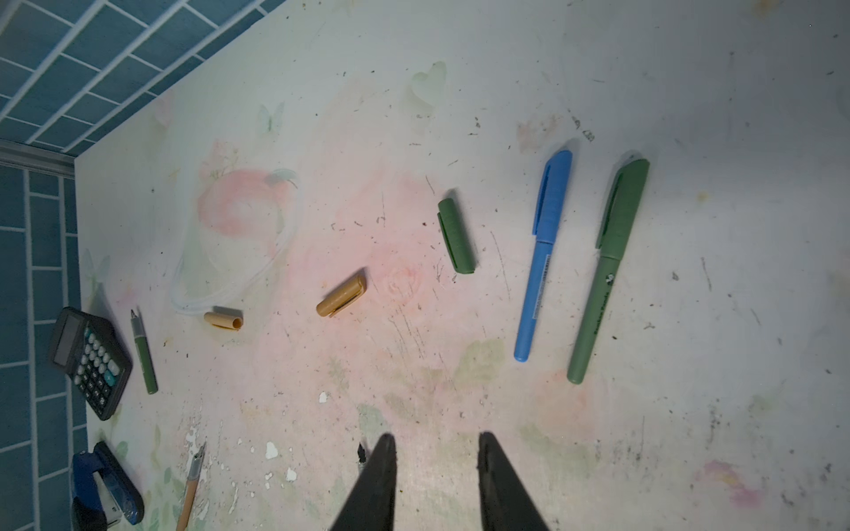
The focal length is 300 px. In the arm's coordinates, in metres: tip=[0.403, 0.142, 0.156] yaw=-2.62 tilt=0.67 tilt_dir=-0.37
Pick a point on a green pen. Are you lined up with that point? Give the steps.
Green pen: at (618, 220)
Going straight down, the gripper lands at: (514, 358)
Error right in the image ≈ 0.067 m
Error up in the image ≈ 0.088 m
Image right, in the arm's axes = (cos(yaw), sin(yaw)) = (cos(-2.62), sin(-2.62)) = (-0.867, -0.498)
Image up, in the arm's axes = (-sin(yaw), cos(yaw)) = (0.498, -0.867)
Move = error right · image right + error up · image up = 0.067 · (-0.867, -0.498) + 0.088 · (0.498, -0.867) = (-0.014, -0.110) m
Goal = tip + move = (0.403, 0.142) + (-0.014, -0.110) = (0.389, 0.032) m
Length of the move = √((-0.014)² + (-0.110)²) = 0.111 m
Lined up (within 0.02 m)? 0.111 ≥ 0.02, so no
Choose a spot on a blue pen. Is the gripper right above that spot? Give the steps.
Blue pen: at (556, 174)
Going straight down, the gripper lands at: (514, 358)
Error right in the image ≈ 0.032 m
Error up in the image ≈ 0.120 m
Image right, in the arm's axes = (cos(yaw), sin(yaw)) = (cos(-2.62), sin(-2.62)) = (-0.867, -0.498)
Image up, in the arm's axes = (-sin(yaw), cos(yaw)) = (0.498, -0.867)
Move = error right · image right + error up · image up = 0.032 · (-0.867, -0.498) + 0.120 · (0.498, -0.867) = (0.032, -0.120) m
Goal = tip + move = (0.403, 0.142) + (0.032, -0.120) = (0.435, 0.022) m
Length of the move = √(0.032² + (-0.120)²) = 0.124 m
Lined up (within 0.02 m)? 0.124 ≥ 0.02, so no
